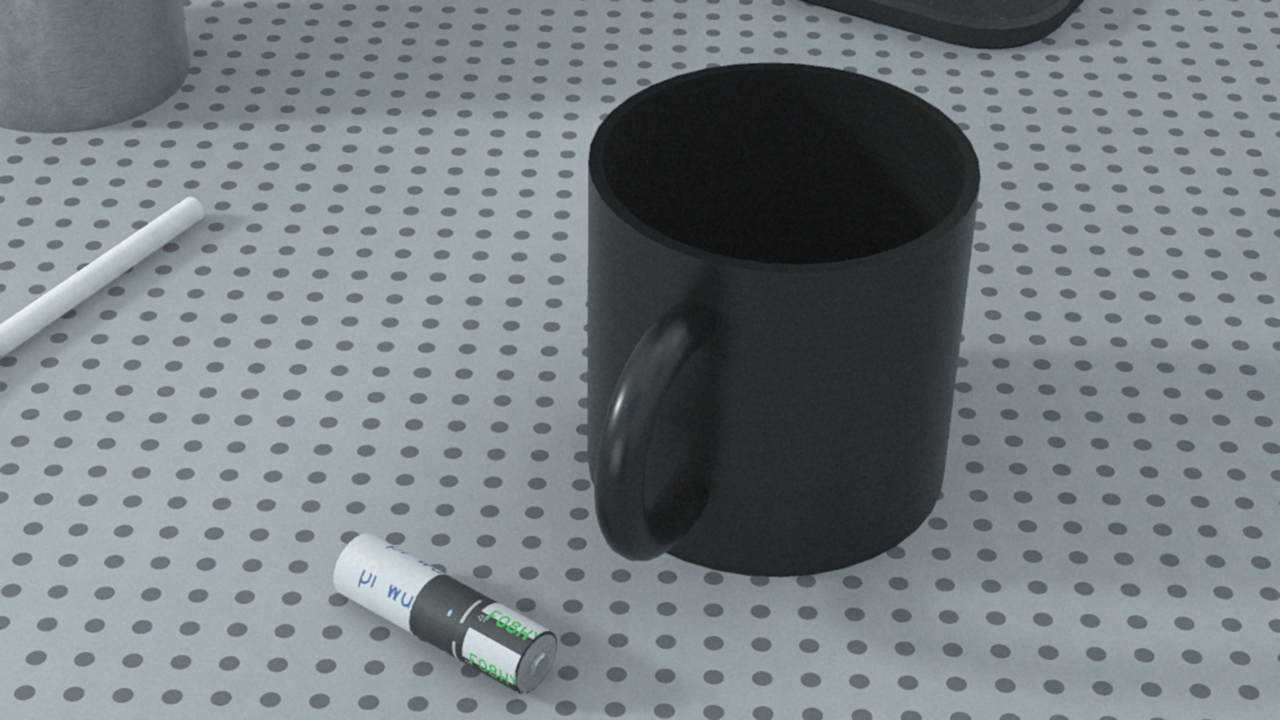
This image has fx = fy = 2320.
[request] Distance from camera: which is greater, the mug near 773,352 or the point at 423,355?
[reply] the point at 423,355
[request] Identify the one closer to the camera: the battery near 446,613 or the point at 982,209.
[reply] the battery near 446,613
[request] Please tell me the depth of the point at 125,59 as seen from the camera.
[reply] 0.645m
